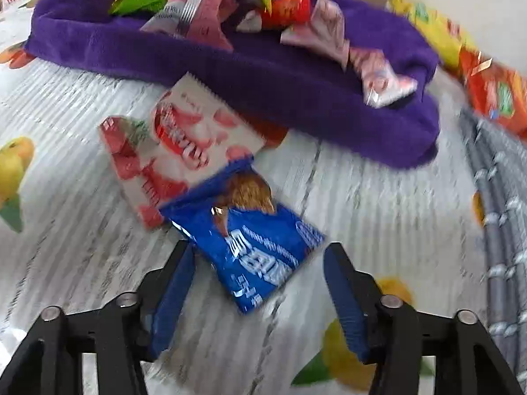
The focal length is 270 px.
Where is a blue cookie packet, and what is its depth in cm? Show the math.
Position in the image: (255, 248)
Endpoints: (206, 180), (287, 279)
Size in pixels = √((287 − 206)² + (279 − 180)²) = 128 px
Physical size ≈ 6.1 cm
Depth = focal length × physical size ÷ size in pixels = 270 × 6.1 ÷ 128 = 12.9 cm
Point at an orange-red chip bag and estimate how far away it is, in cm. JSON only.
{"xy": [484, 74], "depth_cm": 23.0}
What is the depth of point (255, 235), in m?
0.122
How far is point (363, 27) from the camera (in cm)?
25.3
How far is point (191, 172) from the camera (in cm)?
13.3
